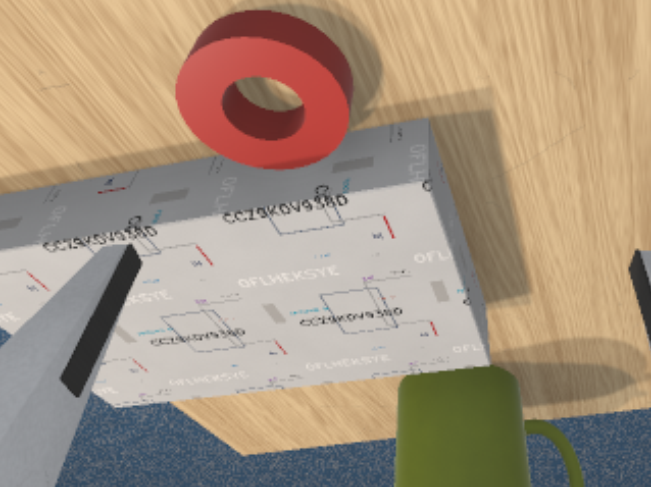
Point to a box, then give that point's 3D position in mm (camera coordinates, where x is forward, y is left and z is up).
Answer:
(243, 267), at (278, 34, -9)

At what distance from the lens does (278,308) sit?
30.3cm

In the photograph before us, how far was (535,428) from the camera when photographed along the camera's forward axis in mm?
418

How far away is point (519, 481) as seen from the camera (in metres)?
0.375

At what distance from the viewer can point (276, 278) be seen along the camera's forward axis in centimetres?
28.2

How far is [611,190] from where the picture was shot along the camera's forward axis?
26.4 cm

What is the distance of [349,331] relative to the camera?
1.029 feet

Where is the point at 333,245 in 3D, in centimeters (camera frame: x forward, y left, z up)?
(25.8, -0.5, 0.0)

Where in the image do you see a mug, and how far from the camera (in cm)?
(470, 483), 36.5 cm

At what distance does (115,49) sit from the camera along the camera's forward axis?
238 mm

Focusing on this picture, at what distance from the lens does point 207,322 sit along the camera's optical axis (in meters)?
0.320
